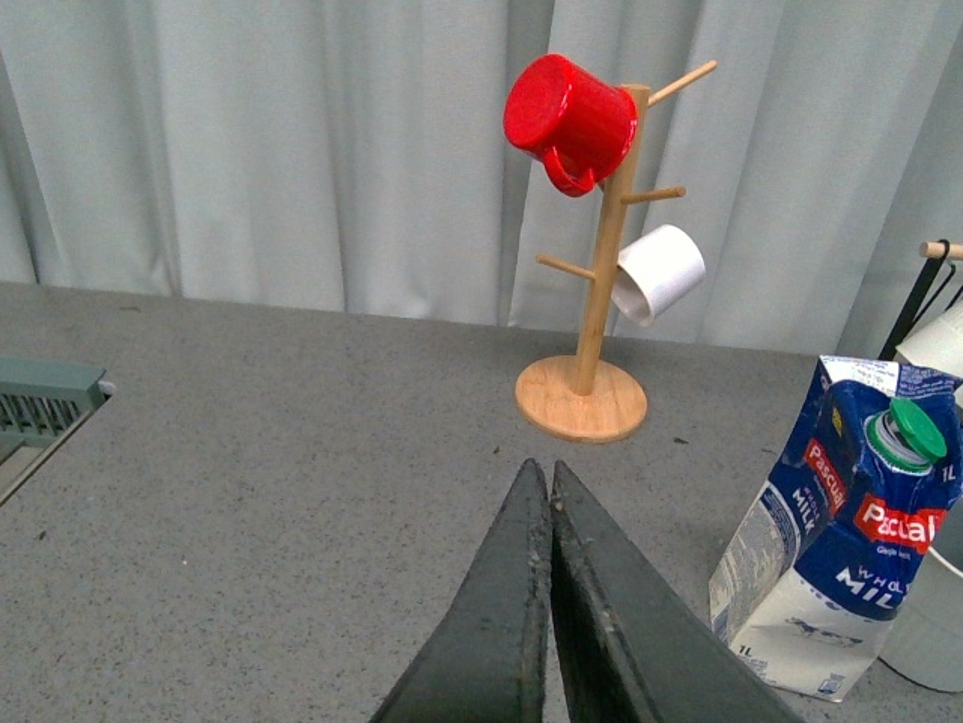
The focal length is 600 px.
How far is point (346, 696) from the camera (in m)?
0.35
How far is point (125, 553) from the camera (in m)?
0.42
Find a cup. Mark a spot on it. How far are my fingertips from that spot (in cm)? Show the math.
Where the fingertips would meet: at (541, 480), depth ≈ 10.2 cm
Cup: at (659, 267), depth ≈ 51.3 cm
Forward = object depth − fingertip depth = 51.3 − 10.2 = 41.1 cm
Right of the fingertips ≈ 14.3 cm
Down from the fingertips ≈ -10.7 cm
Total distance = √(forward² + right² + down²) = √(41.1² + 14.3² + (-10.7)²) = 44.8 cm
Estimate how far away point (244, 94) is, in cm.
60.5
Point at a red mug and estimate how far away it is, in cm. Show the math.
Pixel: (574, 121)
Opposite edges: (522, 72), (617, 165)
Size in pixels = √((617 − 522)² + (165 − 72)²) = 133 px
Physical size ≈ 9.3 cm
Depth = focal length × physical size / size in pixels = 600 × 9.3 / 133 = 42.0 cm
